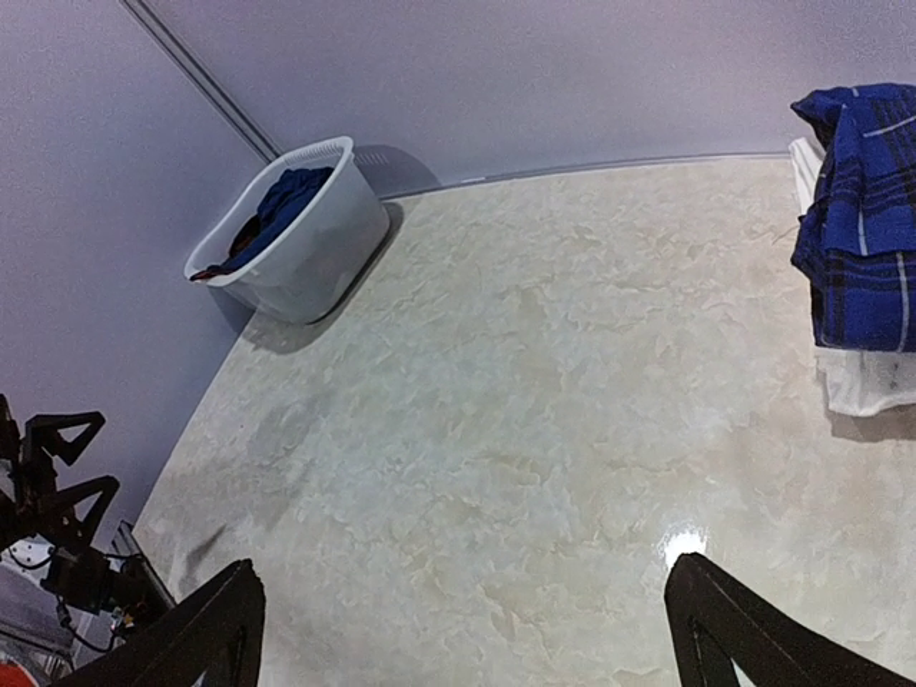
How far in front of the end effector tip, along its axis, is the plaid shirt seen at [856, 235]? Tell me briefly.
Answer: About 15 centimetres along the axis.
What's the horizontal offset of the plaid shirt seen at [856, 235] from the tool tip in this view? Tell me briefly.
Answer: Around 23 centimetres right.
My hand camera: how far up or down to the plaid shirt seen at [856, 235] from my aim? Tell me briefly.
Answer: A correction of 5 centimetres up.
